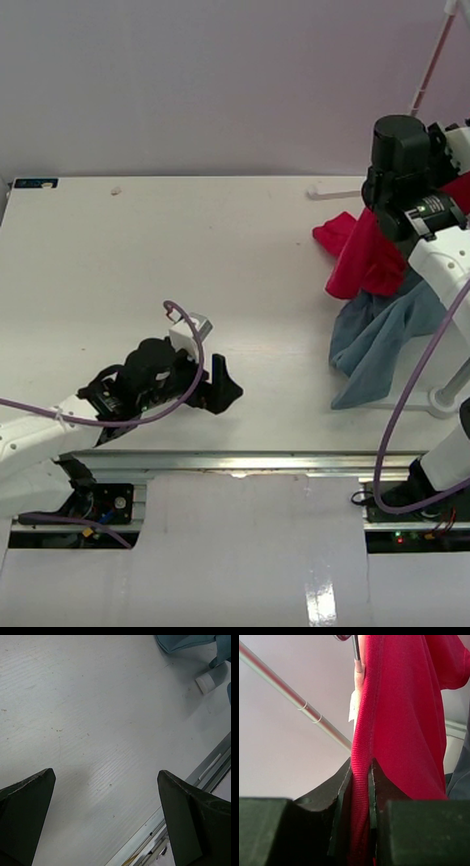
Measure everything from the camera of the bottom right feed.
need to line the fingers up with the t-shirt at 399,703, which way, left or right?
right
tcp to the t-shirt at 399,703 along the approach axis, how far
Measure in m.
0.038
